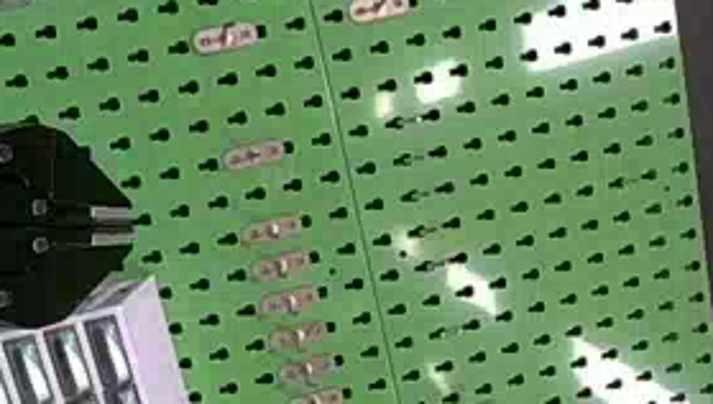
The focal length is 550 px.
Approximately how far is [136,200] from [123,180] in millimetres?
30

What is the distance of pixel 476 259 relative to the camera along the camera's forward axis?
0.767 metres

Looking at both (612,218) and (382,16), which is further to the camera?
(612,218)

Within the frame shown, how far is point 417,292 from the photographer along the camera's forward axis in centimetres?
75.9

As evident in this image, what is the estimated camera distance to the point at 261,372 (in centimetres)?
73.9

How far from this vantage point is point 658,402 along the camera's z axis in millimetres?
827

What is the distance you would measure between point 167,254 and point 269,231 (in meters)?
0.134

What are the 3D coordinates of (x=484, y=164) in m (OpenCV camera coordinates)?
(0.173, -0.050, 0.755)

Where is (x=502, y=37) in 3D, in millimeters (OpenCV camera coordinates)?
(193, -218, 743)

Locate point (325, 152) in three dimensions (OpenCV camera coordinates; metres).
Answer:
(-0.040, -0.064, 0.725)

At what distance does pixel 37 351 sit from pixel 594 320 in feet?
2.351

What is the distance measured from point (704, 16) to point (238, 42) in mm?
688

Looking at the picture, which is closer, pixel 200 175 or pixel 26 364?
pixel 26 364

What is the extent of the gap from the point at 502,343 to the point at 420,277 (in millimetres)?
158

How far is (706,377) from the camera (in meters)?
0.834

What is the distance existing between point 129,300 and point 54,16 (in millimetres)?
356

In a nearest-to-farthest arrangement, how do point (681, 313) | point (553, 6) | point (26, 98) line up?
point (26, 98)
point (553, 6)
point (681, 313)

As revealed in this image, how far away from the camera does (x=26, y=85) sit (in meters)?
0.680

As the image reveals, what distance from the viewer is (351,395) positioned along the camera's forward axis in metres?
0.762

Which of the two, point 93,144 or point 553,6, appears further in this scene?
point 553,6

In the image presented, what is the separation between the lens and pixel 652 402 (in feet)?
2.737

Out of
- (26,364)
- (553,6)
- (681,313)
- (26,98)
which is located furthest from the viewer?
(681,313)

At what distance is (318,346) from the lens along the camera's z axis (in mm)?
748
